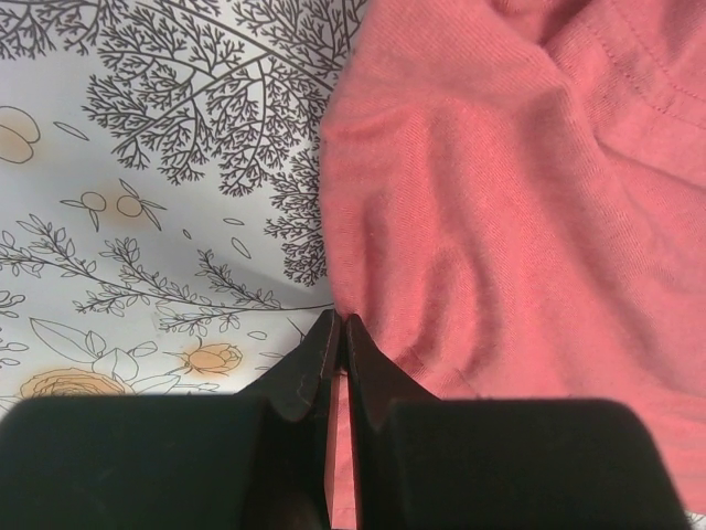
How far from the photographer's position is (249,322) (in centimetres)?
15.4

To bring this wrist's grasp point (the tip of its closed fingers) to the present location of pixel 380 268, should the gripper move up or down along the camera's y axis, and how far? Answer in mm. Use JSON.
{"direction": "up", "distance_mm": 18}

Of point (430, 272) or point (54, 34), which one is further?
point (430, 272)

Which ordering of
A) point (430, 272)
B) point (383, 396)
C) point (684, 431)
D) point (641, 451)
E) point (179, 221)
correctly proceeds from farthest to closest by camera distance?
point (684, 431) > point (430, 272) > point (179, 221) > point (383, 396) > point (641, 451)

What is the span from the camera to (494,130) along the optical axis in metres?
0.119

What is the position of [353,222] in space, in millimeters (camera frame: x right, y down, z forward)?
(3, -14, 133)

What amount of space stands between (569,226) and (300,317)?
96 mm

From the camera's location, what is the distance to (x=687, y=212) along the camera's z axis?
0.150 meters

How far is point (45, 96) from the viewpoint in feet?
0.328

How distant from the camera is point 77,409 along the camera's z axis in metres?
0.033

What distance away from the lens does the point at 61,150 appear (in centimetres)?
10.8

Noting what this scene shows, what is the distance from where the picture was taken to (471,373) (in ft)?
0.599

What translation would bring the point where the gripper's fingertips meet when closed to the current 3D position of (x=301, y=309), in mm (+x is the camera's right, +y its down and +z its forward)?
(-14, -4, 4)

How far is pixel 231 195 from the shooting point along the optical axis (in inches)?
4.82

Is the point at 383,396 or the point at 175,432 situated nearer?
the point at 175,432

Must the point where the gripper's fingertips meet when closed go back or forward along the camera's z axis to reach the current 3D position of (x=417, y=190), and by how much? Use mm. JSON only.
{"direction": "back", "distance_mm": 20}

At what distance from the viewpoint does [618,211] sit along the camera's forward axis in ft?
0.434

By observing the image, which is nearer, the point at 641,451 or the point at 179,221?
the point at 641,451

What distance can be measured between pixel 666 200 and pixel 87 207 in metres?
0.182

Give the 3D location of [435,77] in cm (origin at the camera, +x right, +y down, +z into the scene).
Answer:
(2.2, -4.6, 10.3)

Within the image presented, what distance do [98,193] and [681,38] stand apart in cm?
15.5

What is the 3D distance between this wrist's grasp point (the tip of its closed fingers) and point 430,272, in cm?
3.5

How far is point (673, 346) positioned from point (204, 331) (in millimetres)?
200

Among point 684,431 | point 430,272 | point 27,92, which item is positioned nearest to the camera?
point 27,92

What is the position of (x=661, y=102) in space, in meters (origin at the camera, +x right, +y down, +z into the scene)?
(0.087, -0.046, 0.117)

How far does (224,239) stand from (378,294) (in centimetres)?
5.4

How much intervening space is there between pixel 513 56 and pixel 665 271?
115 mm
